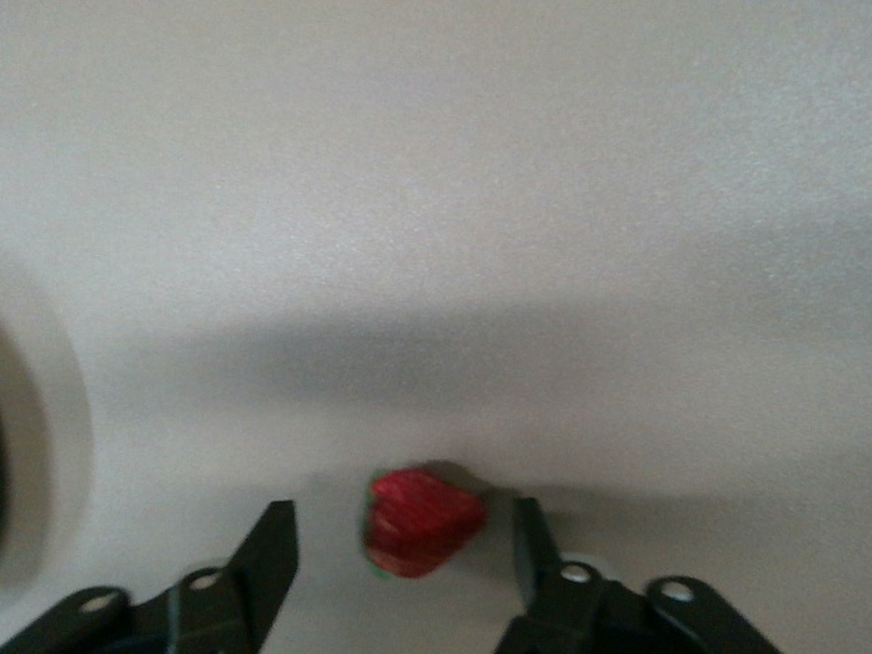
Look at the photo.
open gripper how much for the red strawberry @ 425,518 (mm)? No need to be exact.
29 mm
